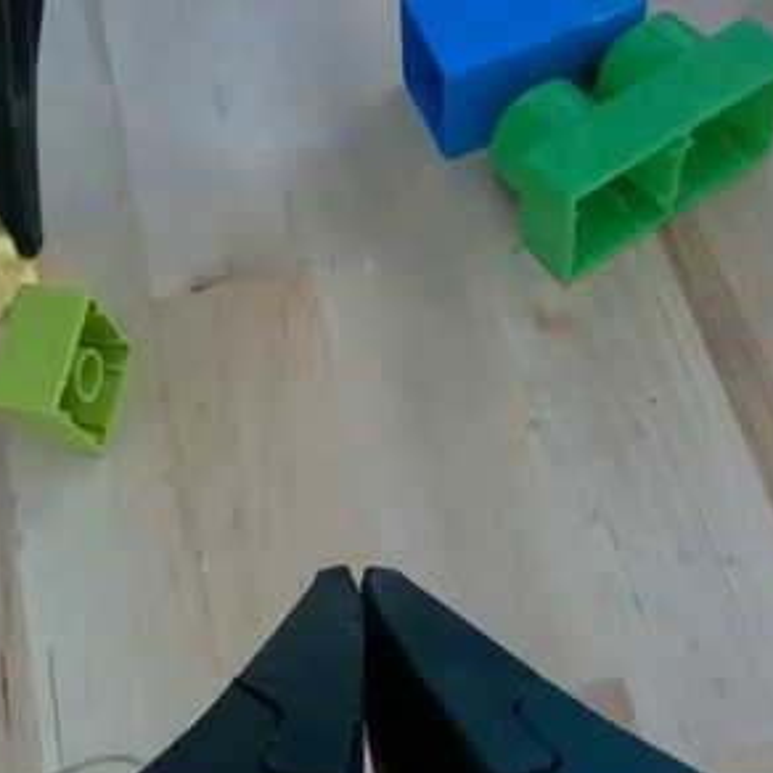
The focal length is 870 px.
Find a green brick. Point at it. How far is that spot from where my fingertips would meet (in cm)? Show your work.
Where the fingertips would meet: at (377, 618), depth: about 10.9 cm
Green brick: at (610, 157), depth: about 19.1 cm
Forward = object depth - fingertip depth = 19.1 - 10.9 = 8.2 cm
Right of the fingertips: about 6.0 cm
Down from the fingertips: about -8.9 cm
Straight-line distance = sqrt(forward^2 + right^2 + down^2) = sqrt(8.2^2 + 6.0^2 + (-8.9)^2) = 13.5 cm
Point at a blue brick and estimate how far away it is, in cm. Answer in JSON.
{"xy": [488, 48], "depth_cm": 20.8}
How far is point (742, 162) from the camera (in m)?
0.215
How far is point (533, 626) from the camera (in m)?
0.194
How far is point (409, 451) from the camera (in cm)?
21.2
